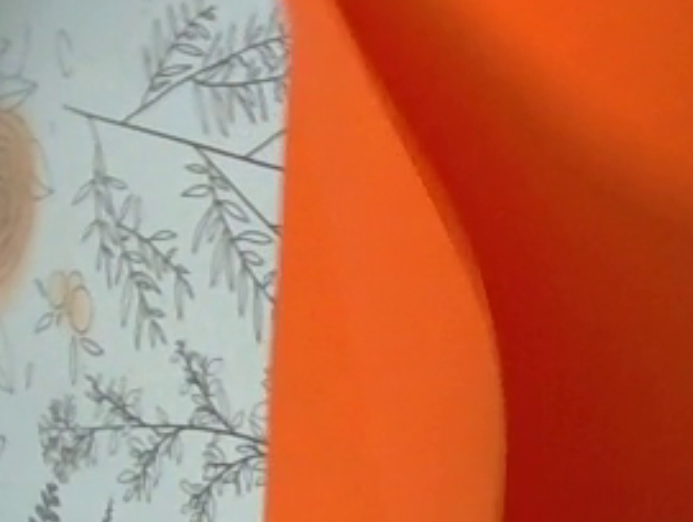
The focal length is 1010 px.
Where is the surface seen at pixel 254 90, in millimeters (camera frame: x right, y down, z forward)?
(-15, -29, 177)

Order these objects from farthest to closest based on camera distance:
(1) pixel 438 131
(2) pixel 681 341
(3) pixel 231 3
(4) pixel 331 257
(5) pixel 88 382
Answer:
(5) pixel 88 382, (3) pixel 231 3, (4) pixel 331 257, (1) pixel 438 131, (2) pixel 681 341

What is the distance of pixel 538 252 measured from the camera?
12.0cm

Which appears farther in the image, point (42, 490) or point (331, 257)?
point (42, 490)

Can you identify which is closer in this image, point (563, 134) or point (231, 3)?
point (563, 134)

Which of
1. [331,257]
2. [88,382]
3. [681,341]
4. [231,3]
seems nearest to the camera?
[681,341]

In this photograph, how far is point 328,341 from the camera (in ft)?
0.507

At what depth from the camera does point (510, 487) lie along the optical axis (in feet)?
0.384

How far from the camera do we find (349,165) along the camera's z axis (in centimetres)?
13.4

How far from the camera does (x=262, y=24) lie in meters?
0.176

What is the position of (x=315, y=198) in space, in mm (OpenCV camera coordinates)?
(-4, -9, 157)

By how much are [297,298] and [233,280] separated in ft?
0.068

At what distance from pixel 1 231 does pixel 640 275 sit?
0.173 m

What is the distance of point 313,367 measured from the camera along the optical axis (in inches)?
6.22

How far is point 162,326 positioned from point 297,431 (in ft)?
0.149

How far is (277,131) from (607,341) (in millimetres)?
78

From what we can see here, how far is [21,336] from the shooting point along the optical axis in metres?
0.235

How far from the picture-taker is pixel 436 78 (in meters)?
0.130

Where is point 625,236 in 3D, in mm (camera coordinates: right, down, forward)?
(32, -3, 114)

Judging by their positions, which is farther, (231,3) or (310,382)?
(231,3)

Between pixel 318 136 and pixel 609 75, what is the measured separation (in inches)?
1.66

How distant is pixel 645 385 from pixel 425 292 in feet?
0.093

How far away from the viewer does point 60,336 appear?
0.222 m
